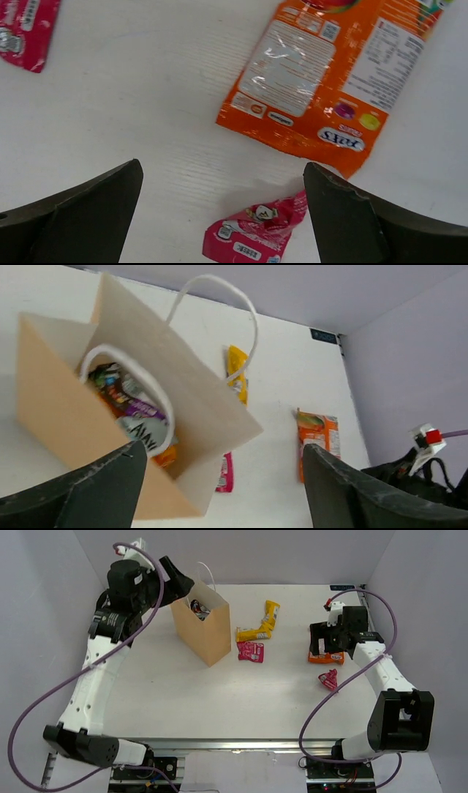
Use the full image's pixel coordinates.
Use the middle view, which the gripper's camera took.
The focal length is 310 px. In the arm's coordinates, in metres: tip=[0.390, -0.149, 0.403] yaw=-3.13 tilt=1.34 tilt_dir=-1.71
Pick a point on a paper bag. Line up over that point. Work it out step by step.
Paper bag: pixel (61, 415)
Going straight down, the gripper lands at: (83, 514)
Offset right in the image: about -0.063 m
Offset up in the image: about 0.074 m
Image right, in the arm's axes = (cos(yaw), sin(yaw)) = (cos(-3.13), sin(-3.13)) = (-1.000, -0.012)
Image up, in the arm's axes = (-sin(yaw), cos(yaw)) = (0.012, -1.000)
Move = offset right * image right + offset up * image up = -0.063 * (-1.000, -0.012) + 0.074 * (0.012, -1.000) = (0.064, -0.073) m
New position = tip + move = (0.390, -0.149) + (0.064, -0.073) = (0.454, -0.222) m
Length of the move = sqrt(0.064^2 + (-0.073)^2) = 0.097 m
Lined up to begin with (within 0.02 m)? 0.097 >= 0.02, so no
